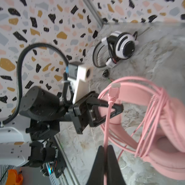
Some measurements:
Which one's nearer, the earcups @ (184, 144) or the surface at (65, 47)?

Depth-wise, of the earcups @ (184, 144) and the surface at (65, 47), the nearer is the earcups @ (184, 144).

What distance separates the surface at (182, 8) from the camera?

The range from the camera to the surface at (182, 8) is 342 mm.

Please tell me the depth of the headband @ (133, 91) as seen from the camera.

In this image, the depth of the headband @ (133, 91) is roughly 189 mm.

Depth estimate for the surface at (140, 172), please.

The surface at (140, 172) appears at a camera distance of 298 mm.

